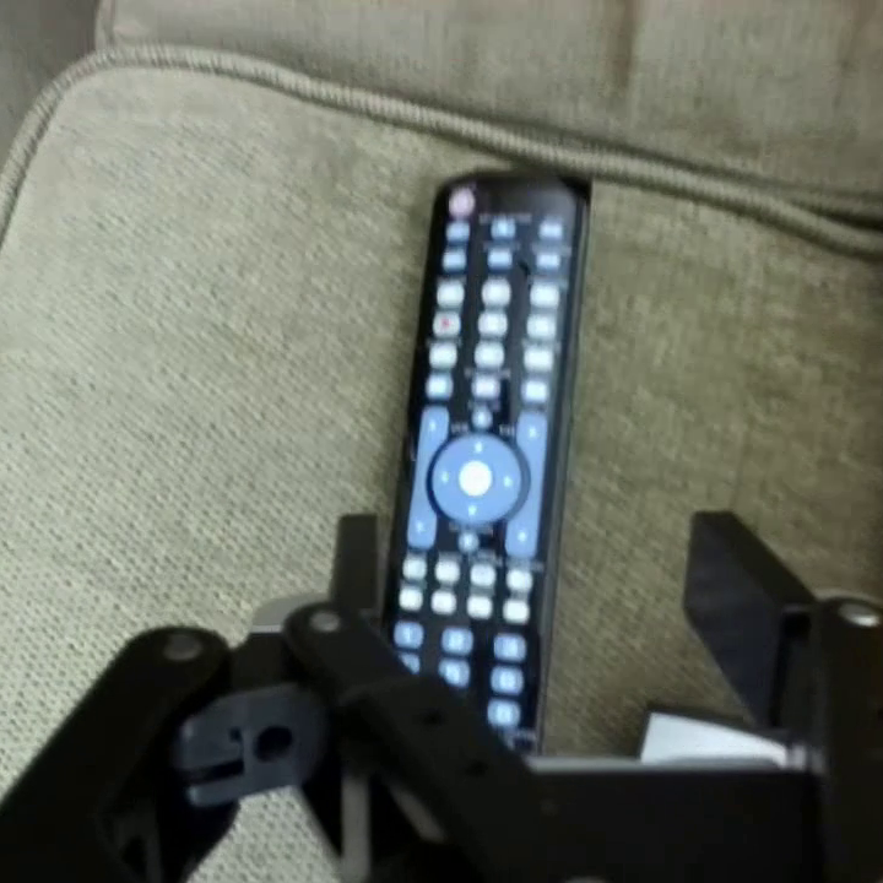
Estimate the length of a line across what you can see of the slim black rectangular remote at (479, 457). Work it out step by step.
Real span ≈ 4.7 cm
Endpoints: (404, 449), (564, 466)
Span in pixels = √((564 − 404)² + (466 − 449)²) = 161 px
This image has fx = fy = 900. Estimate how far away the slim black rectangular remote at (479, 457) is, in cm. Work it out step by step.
Distance from the camera = focal length × real span / span in pixels = 900 × 4.7 / 161 = 26.3 cm
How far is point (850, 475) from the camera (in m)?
0.263
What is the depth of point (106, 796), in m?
0.090
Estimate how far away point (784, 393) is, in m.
0.271
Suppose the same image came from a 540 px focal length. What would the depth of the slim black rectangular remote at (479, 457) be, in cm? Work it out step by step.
Distance from the camera = focal length × real span / span in pixels = 540 × 4.7 / 161 = 15.8 cm
